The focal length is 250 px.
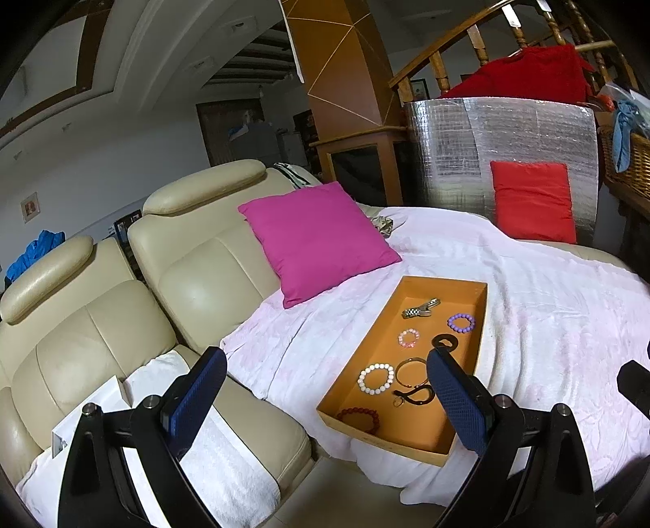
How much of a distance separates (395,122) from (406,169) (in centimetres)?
25.2

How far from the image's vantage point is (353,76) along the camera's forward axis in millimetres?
864

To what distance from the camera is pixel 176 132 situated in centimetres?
315.8

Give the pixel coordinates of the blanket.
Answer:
(549, 308)

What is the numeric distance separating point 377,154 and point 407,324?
2.847 feet

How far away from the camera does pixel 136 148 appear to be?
2.704m

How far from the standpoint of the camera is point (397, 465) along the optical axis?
12.01 inches

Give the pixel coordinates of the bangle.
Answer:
[410,371]

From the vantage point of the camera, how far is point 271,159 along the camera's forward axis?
4097 millimetres

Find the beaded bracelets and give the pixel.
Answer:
(461,322)

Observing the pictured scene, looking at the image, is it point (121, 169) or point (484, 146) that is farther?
point (121, 169)

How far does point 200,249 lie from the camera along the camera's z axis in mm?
697

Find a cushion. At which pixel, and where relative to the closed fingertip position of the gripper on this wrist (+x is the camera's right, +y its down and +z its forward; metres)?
(317, 237), offset (-0.018, -0.153, 0.579)

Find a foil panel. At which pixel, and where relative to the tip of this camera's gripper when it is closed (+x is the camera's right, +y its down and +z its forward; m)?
(507, 134), offset (0.830, -0.686, 0.625)

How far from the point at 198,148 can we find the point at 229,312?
166.40 inches

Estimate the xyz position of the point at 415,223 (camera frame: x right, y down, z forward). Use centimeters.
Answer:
(33.0, -19.7, 84.2)

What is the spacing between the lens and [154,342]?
613 mm

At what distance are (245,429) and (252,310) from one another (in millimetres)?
361

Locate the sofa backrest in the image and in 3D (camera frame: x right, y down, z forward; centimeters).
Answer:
(195, 260), at (-37.8, -5.5, 66.8)

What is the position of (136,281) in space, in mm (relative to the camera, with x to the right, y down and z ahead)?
(-642, 8, 683)

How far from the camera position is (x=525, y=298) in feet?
1.410

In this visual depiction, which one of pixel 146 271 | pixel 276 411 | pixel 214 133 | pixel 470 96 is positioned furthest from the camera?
pixel 214 133

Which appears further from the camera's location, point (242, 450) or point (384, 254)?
point (384, 254)
